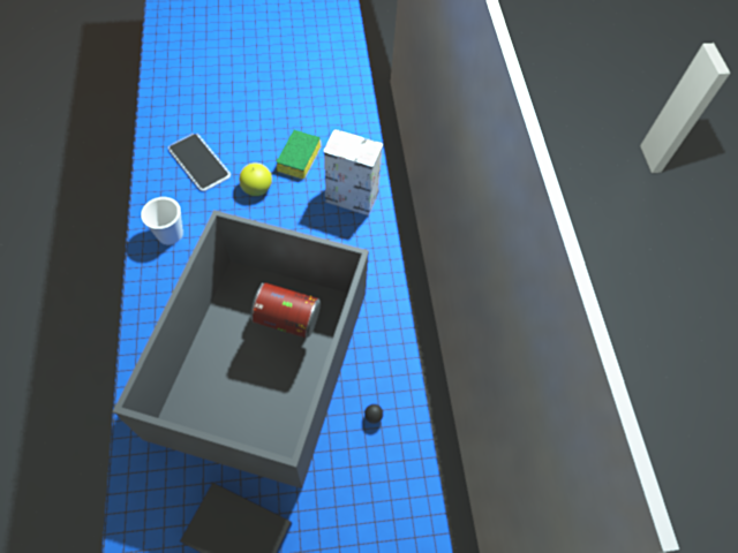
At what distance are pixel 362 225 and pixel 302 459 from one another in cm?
55.5

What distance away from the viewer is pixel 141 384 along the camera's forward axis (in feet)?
3.38

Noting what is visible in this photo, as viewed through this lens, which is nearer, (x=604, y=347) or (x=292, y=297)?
(x=604, y=347)

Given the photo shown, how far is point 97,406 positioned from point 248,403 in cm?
99.7

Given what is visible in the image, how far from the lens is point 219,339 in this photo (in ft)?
4.00

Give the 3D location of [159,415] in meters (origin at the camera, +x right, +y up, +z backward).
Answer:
(-0.380, -0.253, -1.143)

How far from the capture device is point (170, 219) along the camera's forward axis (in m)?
1.33

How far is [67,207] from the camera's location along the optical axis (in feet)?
7.49

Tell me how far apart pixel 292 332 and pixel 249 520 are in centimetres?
32.0

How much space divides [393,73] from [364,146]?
1411 millimetres

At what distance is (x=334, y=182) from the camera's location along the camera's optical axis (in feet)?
4.33

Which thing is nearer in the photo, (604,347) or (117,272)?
(604,347)

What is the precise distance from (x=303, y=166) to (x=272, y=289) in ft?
1.25

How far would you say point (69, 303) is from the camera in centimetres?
209.6

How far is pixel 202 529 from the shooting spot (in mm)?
1028

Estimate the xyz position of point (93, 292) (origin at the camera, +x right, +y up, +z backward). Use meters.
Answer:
(-0.927, -0.052, -2.120)

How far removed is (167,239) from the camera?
1299mm

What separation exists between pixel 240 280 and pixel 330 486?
45.0cm

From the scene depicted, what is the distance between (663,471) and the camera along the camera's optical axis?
189.7 cm

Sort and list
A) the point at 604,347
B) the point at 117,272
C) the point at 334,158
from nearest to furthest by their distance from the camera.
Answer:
the point at 604,347, the point at 334,158, the point at 117,272

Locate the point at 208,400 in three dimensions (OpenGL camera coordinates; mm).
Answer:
(-297, -229, -1160)

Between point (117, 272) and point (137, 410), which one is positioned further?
point (117, 272)

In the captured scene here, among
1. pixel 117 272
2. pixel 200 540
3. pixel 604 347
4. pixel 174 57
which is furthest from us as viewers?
pixel 117 272
